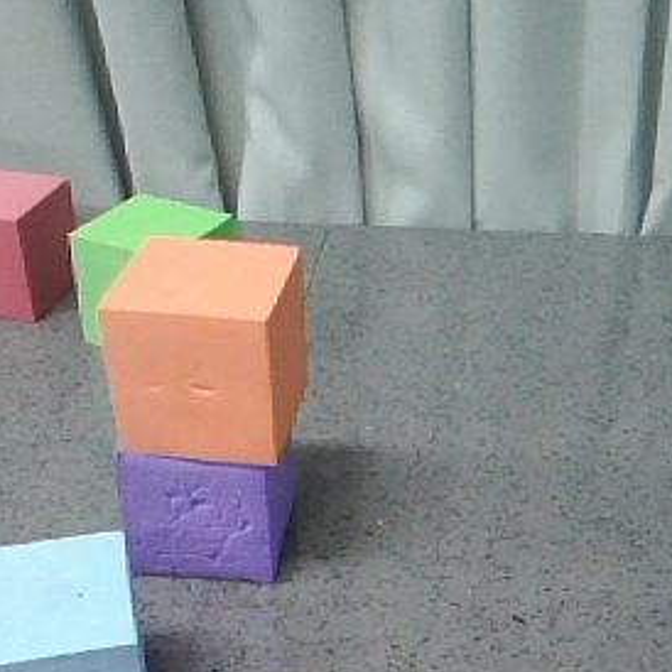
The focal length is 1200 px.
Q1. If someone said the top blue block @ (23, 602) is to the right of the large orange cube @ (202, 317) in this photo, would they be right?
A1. No.

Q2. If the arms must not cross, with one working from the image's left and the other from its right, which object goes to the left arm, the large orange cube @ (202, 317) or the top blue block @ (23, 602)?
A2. The top blue block.

